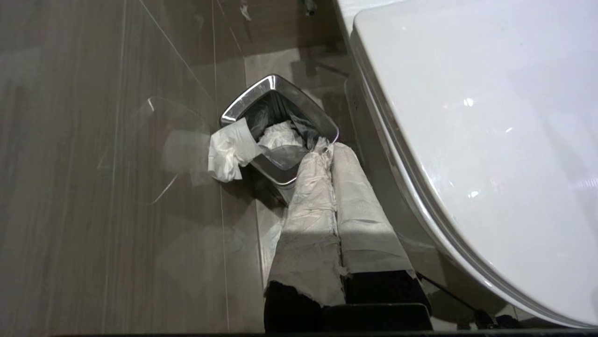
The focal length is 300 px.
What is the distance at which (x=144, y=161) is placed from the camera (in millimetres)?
348

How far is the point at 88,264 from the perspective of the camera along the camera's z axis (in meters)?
0.244

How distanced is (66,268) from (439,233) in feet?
1.320

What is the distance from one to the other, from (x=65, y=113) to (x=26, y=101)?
0.107 ft

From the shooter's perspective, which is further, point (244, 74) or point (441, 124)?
point (244, 74)

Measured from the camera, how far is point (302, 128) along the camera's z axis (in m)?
0.697

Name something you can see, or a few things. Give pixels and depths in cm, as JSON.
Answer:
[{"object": "steel waste bin", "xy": [280, 126], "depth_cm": 76.5}]

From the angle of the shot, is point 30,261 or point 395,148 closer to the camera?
point 30,261

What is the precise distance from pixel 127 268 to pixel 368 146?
646 millimetres

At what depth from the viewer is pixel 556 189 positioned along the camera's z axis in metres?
0.368

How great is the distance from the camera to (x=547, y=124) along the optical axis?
390mm

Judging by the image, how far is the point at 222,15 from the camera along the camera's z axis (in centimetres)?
85.5

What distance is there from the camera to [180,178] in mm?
436

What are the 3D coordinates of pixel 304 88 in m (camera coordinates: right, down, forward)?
(0.017, -0.285, 0.994)

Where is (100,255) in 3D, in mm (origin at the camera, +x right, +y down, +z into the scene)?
(-171, 69, 260)

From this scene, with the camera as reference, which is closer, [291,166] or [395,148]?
[395,148]

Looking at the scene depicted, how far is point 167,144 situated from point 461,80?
41.5 cm

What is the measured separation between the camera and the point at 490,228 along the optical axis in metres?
0.363
